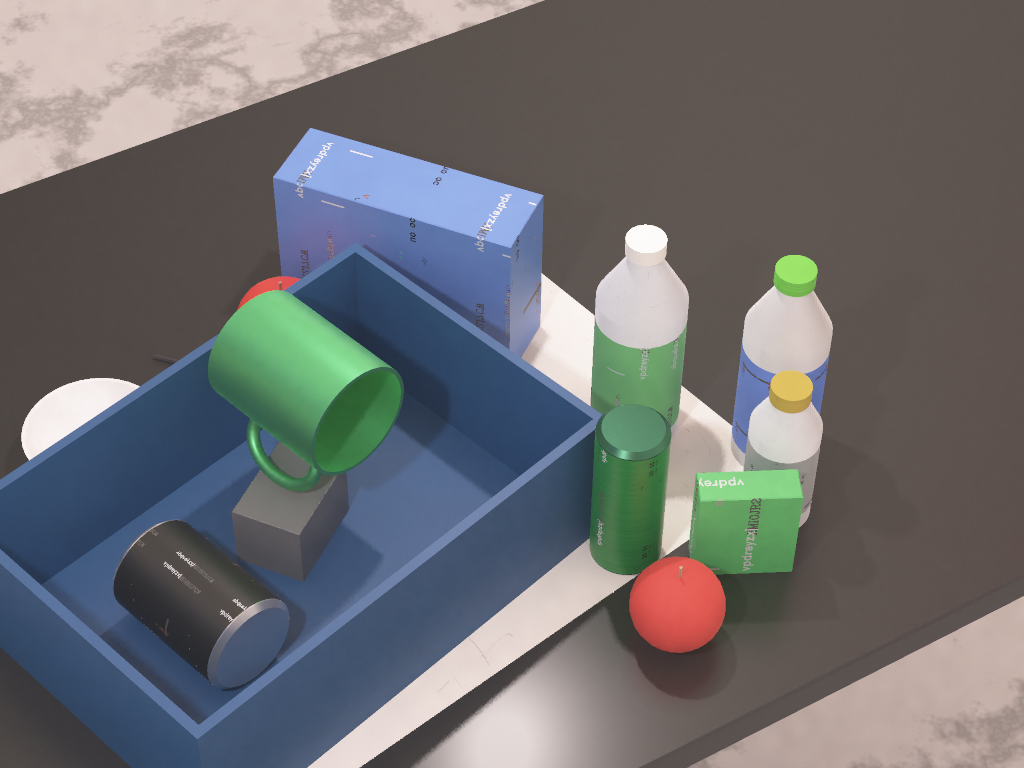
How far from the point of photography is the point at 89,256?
189.4cm

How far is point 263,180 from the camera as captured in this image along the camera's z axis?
1961 mm

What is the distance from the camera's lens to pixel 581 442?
1.597m

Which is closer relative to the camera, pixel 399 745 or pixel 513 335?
pixel 399 745

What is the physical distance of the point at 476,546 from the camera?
1.562 metres

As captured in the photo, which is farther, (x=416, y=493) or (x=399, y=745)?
(x=416, y=493)

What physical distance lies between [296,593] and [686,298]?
356 millimetres

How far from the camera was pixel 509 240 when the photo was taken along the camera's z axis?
67.03 inches

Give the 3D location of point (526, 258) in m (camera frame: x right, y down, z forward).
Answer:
(0.011, -0.096, 1.746)

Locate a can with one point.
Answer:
[629, 488]

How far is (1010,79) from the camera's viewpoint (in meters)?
2.064

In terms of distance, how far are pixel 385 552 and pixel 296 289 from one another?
0.678ft

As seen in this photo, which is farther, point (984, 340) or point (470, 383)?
point (984, 340)

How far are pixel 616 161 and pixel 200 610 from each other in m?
0.632

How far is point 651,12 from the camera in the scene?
2128mm

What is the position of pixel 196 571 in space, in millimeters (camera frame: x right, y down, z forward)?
(-217, 129, 1566)

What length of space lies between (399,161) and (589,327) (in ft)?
0.692

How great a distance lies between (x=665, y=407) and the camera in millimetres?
1720
